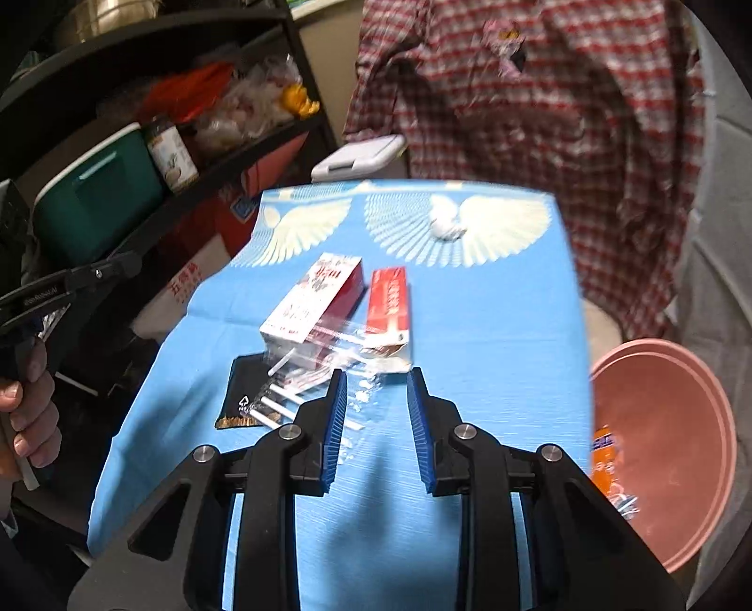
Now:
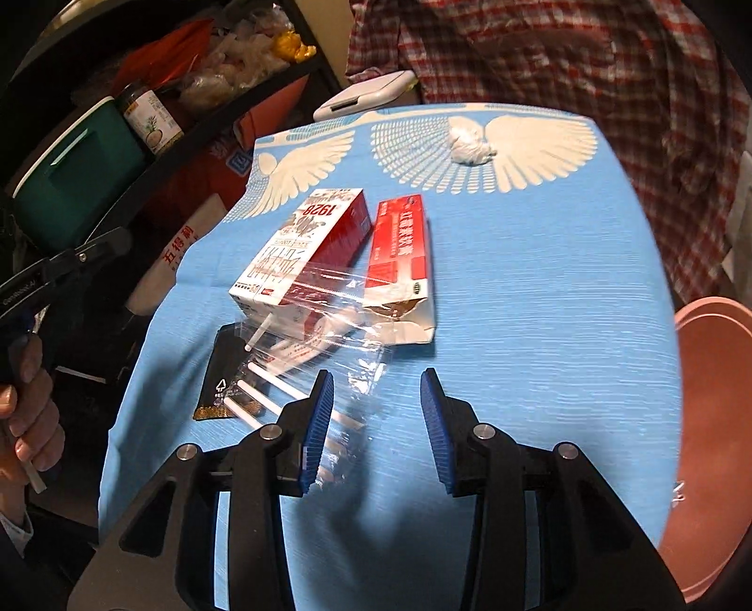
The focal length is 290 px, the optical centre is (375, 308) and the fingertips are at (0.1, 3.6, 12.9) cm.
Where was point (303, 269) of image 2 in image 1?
[320, 318]
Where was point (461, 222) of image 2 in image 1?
[434, 288]
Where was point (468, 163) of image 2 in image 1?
[443, 239]
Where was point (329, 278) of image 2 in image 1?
[337, 326]
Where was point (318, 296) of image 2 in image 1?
[331, 338]
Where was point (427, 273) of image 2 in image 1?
[408, 326]
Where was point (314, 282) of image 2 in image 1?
[328, 328]
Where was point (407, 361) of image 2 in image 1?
[393, 386]
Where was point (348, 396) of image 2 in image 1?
[354, 406]
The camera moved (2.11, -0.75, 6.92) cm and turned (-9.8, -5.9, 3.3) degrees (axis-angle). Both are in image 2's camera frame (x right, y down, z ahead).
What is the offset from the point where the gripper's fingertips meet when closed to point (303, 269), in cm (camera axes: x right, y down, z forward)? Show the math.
Match in image 1: (320, 318)
Lens distortion: small
Without the rotation = (320, 318) rotated by (9.8, 5.9, -3.3) degrees = (349, 271)
Parallax in x = 349 − 303 = 46 px
Pixels from centre = 349 − 375 = -26 px
Depth = (focal length × move right − pixels from centre × move ahead) ÷ parallax = (290 × 2.11 − (-26) × 6.92) ÷ 46 = (611.9 − (-179.92)) ÷ 46 = 791.82 ÷ 46 = 17.2 cm
Right of the camera ≈ -4.4 cm
Down from the camera ≈ -2.4 cm
From the fingertips = (right, down, depth) − fingertips = (-4.4, -2.4, 17.2) − (0.1, 3.6, 12.9) = (-4.5, -6.0, 4.3) cm
Between the fingers? no
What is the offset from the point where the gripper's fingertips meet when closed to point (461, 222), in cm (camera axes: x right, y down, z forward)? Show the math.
Match in image 1: (434, 288)
Lens distortion: too large to triangulate
Estimated depth ≈ 19.7 cm
Right of the camera ≈ 6.2 cm
Down from the camera ≈ -6.3 cm
From the fingertips = (right, down, depth) − fingertips = (6.2, -6.3, 19.7) − (0.1, 3.6, 12.9) = (6.1, -9.9, 6.8) cm
Between the fingers? no
